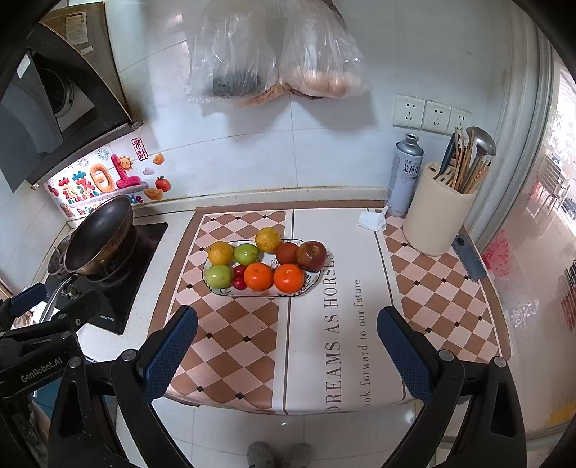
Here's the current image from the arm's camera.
Operator: If the brownish-red fruit at (287,252) is handed over to where the black wok sits, which way does it travel in the image, left or right?
Robot: left
Operator: Would the black wok mostly fit inside a crop of the image's right half?
Robot: no
Operator: Which way does the cream utensil holder at (437,219) travel if it's shoved inward, toward the photo's middle, left or right?
Robot: left
